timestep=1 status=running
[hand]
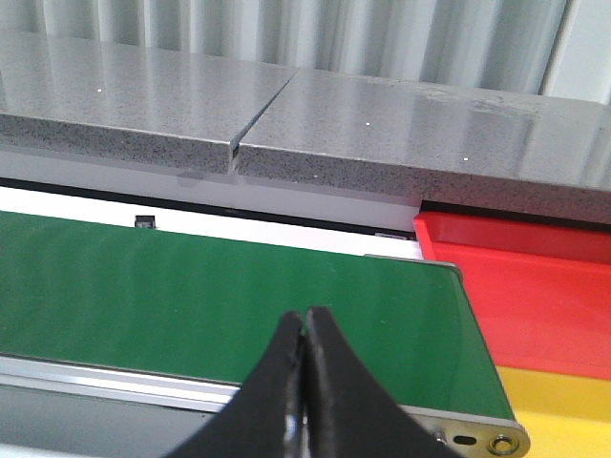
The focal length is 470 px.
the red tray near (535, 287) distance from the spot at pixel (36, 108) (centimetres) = 59.9
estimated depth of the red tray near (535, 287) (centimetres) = 48.8
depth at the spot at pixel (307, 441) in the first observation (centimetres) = 9.7
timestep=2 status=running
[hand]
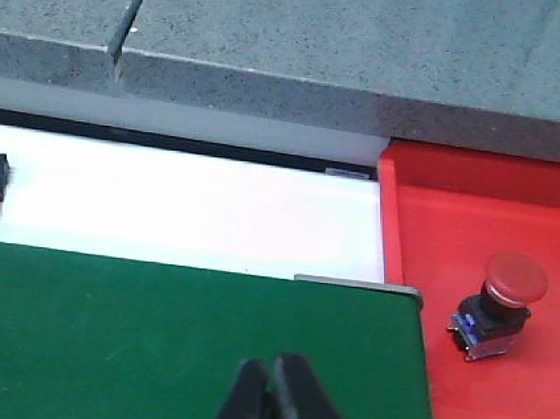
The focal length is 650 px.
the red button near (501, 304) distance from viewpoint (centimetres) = 40.4
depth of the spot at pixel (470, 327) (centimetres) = 42.9
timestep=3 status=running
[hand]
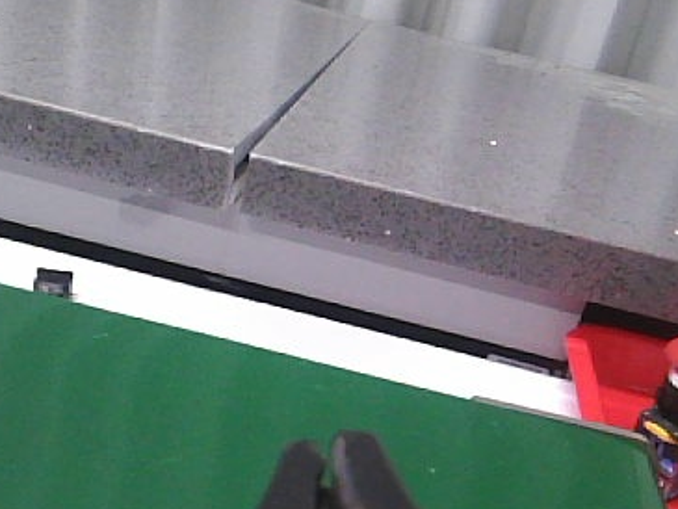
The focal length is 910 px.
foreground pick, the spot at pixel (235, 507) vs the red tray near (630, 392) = spot at pixel (235, 507)
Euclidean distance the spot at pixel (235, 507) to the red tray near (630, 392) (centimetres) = 33.9
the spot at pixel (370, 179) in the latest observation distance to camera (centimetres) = 53.6
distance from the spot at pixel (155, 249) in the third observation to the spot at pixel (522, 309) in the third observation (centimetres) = 23.3
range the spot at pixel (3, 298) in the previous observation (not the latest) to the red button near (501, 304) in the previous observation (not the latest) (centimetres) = 29.1
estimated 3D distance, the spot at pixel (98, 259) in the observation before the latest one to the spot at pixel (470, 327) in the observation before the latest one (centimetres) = 24.1
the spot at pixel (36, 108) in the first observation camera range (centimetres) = 56.9
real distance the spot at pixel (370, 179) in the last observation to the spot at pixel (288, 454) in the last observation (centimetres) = 43.5
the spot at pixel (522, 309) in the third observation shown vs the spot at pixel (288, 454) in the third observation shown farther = spot at pixel (522, 309) in the third observation shown
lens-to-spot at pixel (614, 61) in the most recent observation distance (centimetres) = 105.0
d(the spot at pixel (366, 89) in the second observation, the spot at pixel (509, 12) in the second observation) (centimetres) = 20.1
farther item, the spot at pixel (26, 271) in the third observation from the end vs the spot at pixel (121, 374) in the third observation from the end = spot at pixel (26, 271) in the third observation from the end
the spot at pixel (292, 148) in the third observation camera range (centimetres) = 56.1
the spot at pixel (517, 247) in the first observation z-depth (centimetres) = 54.4
